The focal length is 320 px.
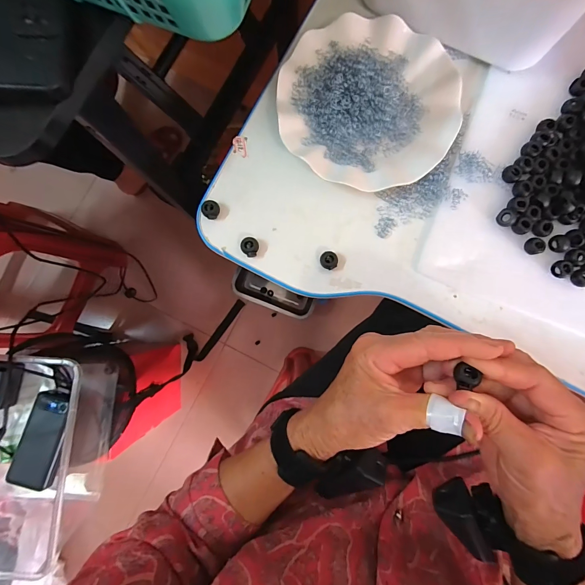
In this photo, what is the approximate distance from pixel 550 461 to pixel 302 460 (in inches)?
6.73

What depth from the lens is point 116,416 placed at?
0.63 meters

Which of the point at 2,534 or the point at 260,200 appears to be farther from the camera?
the point at 2,534

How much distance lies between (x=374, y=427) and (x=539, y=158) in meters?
0.32

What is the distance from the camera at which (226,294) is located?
97.7 cm

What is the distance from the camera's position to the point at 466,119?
330mm

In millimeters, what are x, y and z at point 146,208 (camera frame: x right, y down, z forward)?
(-470, -275, 1052)

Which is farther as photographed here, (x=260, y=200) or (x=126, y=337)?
(x=126, y=337)

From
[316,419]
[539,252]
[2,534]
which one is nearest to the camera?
[316,419]

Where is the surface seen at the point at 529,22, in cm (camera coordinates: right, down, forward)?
(21.9, -25.0, 27.2)

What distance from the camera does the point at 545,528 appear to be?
0.20 m

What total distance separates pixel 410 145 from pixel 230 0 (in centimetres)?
20.1

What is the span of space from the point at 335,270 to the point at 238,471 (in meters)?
0.21

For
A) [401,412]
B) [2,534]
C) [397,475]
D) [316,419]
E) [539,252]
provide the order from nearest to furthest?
1. [401,412]
2. [316,419]
3. [539,252]
4. [397,475]
5. [2,534]

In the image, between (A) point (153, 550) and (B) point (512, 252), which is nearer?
(A) point (153, 550)

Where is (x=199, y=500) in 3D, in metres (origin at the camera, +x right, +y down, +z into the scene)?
(-0.082, 0.186, 0.295)

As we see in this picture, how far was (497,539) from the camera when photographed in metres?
0.24

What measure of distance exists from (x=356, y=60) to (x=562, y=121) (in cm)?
22.4

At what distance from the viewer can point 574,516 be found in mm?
195

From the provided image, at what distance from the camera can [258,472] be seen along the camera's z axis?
10.98 inches

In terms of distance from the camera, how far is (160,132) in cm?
42.5

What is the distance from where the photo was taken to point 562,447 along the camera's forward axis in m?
0.19

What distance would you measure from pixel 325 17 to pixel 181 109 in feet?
0.71
